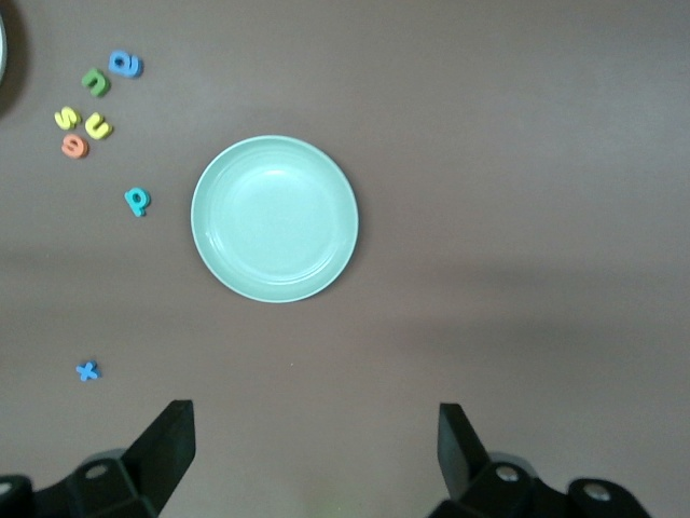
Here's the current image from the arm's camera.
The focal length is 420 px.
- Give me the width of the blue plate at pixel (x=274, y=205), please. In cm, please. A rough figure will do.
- 20cm.
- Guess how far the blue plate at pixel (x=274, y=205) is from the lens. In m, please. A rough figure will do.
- 0.51m.
